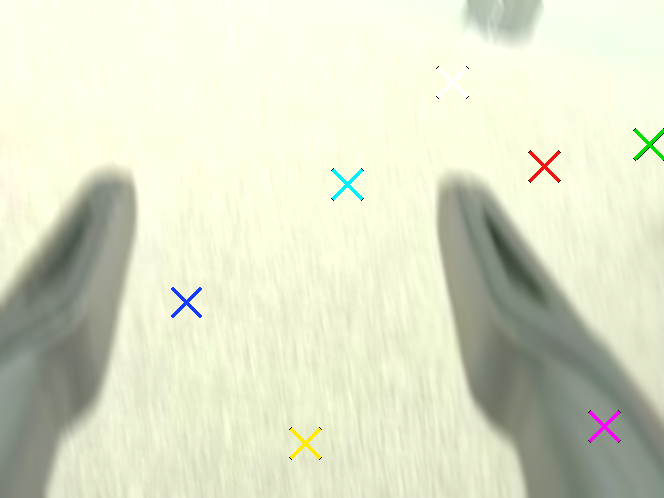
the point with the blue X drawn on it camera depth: 24.3cm
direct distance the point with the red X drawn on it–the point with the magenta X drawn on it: 28.3cm
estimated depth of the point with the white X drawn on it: 39.2cm
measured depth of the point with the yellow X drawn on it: 21.9cm
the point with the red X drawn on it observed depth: 34.3cm
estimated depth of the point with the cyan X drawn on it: 30.3cm
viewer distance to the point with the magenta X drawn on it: 7.4cm
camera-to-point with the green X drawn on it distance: 37.9cm
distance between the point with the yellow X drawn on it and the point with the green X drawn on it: 25.1cm
